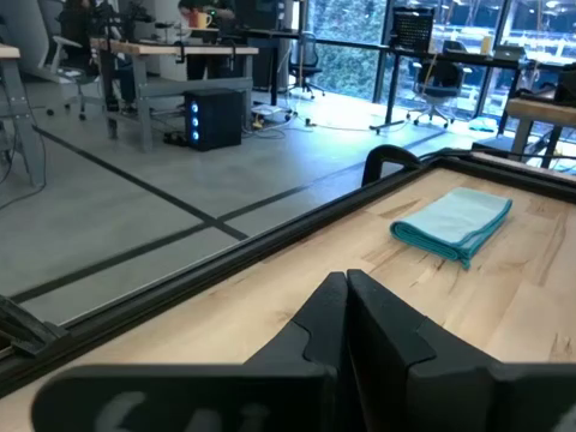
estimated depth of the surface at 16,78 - 2.4 meters.
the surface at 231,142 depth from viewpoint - 3.6 meters.
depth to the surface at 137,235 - 2.1 meters.
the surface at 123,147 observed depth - 3.4 meters.
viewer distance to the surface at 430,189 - 0.6 meters.
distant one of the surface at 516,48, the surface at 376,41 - The surface at 376,41.
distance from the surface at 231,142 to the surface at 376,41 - 2.2 meters.
